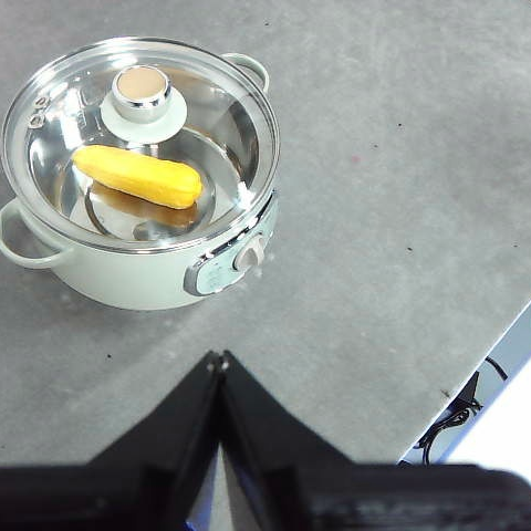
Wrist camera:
[INFO] the lid width across: 241 mm.
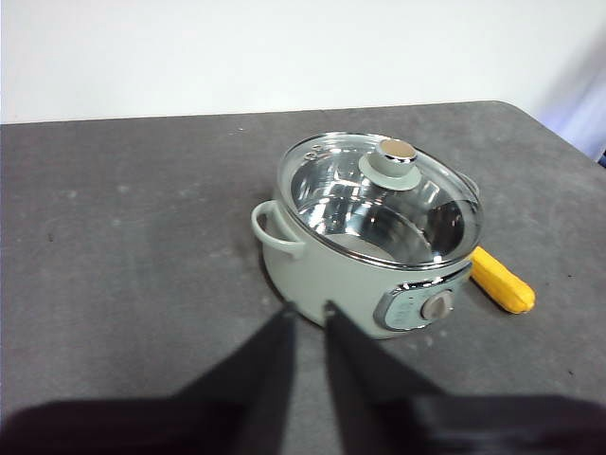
[INFO] the pot width across: 217 mm.
